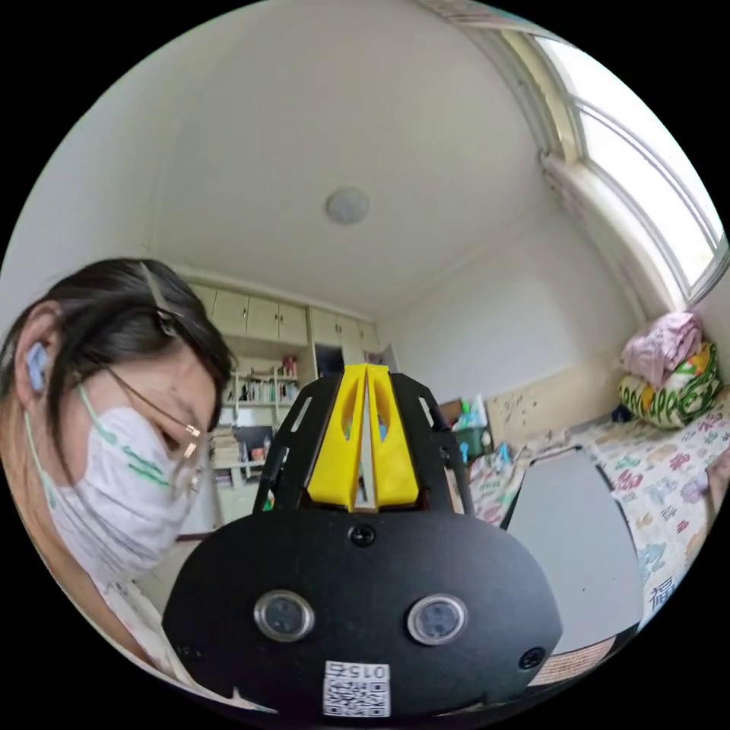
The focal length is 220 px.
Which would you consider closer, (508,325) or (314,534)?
(314,534)

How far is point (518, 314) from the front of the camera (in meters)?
3.181

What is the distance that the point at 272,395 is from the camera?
4344 mm

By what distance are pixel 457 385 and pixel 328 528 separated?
440.9 centimetres

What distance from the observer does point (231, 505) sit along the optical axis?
2566 millimetres

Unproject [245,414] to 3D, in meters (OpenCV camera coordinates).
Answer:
(-2.316, 0.793, 3.892)

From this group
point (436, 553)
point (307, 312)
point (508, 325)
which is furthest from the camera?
point (307, 312)

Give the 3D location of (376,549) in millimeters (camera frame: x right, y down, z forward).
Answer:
(4, 43, 43)

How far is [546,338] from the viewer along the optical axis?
2819 millimetres

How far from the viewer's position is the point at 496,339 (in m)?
3.495

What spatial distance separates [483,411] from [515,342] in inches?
53.58

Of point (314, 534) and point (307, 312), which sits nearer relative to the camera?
point (314, 534)

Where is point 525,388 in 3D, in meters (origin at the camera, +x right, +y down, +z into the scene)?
(2.810, 0.229, 3.078)

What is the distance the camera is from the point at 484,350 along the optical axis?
3.676 metres

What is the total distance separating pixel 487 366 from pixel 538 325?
1208mm

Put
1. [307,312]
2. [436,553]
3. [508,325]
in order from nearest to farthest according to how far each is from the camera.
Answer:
[436,553] → [508,325] → [307,312]

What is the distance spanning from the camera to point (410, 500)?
6.0 centimetres

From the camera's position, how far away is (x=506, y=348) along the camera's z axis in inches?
132.44

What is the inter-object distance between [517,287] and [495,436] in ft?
8.918

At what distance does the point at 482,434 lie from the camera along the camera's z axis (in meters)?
3.366

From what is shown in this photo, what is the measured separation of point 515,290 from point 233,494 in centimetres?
586.6

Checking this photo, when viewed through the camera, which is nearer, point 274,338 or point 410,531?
point 410,531

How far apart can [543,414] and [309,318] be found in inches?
194.50
